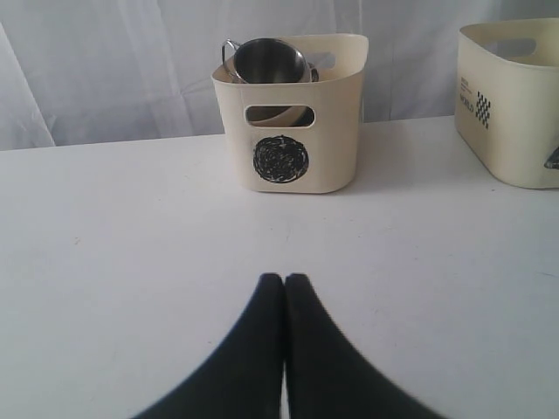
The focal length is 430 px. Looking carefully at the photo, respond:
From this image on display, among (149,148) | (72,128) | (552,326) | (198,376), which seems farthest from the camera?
(72,128)

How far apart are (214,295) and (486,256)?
0.25 m

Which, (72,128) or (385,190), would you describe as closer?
(385,190)

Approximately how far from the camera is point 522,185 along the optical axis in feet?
1.60

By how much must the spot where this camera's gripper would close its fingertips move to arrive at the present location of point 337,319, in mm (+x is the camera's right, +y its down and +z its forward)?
(46, 73, 229)

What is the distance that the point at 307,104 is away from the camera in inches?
17.74

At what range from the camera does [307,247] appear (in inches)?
17.24

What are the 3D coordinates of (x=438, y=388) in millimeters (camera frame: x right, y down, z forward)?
(107, 132, 289)

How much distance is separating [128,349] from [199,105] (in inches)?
20.45

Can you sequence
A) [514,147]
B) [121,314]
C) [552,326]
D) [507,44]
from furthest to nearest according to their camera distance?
[507,44]
[514,147]
[121,314]
[552,326]

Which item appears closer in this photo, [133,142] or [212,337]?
[212,337]

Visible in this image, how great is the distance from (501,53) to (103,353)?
627mm

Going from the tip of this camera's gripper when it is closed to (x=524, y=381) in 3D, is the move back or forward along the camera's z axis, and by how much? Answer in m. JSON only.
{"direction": "forward", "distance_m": 0.170}

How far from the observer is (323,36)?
2.115 ft

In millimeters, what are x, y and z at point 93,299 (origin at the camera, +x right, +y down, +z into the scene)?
(-169, 100, 397)

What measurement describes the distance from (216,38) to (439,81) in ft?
1.28

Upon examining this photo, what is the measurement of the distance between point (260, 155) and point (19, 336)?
11.45 inches

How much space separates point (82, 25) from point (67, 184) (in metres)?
0.28

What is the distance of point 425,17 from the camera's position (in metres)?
0.70

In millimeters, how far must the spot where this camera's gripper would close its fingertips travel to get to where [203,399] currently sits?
58

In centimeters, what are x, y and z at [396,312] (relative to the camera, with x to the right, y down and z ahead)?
(9.6, 9.9, 35.0)

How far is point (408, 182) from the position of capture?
0.53 meters

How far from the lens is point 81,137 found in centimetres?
81.4

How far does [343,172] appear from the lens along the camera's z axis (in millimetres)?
514

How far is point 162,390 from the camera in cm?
30.7

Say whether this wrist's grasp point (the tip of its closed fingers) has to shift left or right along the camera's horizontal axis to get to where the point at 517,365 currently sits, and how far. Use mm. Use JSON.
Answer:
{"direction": "right", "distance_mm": 164}
